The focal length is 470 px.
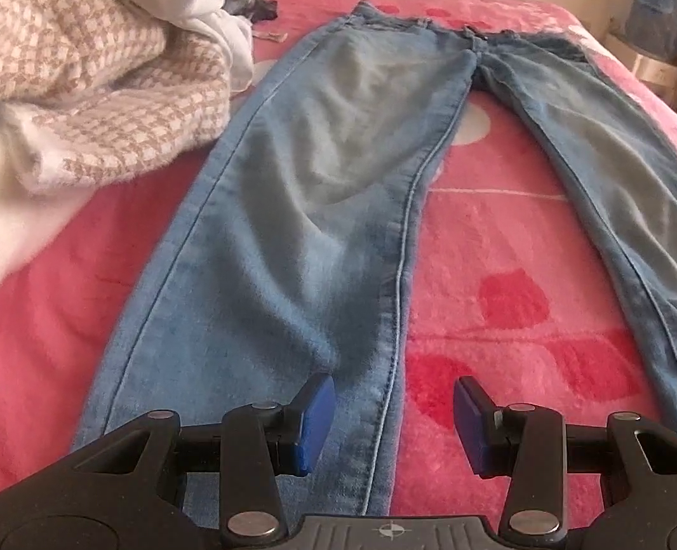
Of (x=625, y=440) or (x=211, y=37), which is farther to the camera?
(x=211, y=37)

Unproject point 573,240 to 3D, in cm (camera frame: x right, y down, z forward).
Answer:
(15.3, -2.3, 28.4)

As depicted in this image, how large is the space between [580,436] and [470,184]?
0.254 meters

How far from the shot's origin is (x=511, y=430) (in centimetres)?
9.6

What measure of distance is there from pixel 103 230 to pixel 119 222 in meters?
0.012

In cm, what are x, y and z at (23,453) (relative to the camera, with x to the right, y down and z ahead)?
(-14.3, 7.8, 16.8)

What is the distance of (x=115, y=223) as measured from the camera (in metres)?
0.272

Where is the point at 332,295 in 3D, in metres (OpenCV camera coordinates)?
(-0.003, 0.010, 0.238)

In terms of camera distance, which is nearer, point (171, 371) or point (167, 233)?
point (171, 371)

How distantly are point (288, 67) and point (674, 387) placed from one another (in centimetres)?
39.6

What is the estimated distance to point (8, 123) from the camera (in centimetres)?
20.6

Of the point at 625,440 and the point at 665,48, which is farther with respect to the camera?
the point at 665,48

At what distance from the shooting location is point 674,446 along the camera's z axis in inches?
2.83

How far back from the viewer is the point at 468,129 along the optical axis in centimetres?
36.8

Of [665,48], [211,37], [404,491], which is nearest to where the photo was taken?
[404,491]

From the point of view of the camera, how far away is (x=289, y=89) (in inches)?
15.04

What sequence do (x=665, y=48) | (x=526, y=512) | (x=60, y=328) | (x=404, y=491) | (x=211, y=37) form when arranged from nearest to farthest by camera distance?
1. (x=526, y=512)
2. (x=404, y=491)
3. (x=60, y=328)
4. (x=211, y=37)
5. (x=665, y=48)

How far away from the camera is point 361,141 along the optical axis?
1.094 ft

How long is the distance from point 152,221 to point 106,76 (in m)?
0.103

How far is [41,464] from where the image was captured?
166mm

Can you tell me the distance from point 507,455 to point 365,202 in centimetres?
20.8

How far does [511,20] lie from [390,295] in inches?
25.19

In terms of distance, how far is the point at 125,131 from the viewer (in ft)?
0.785
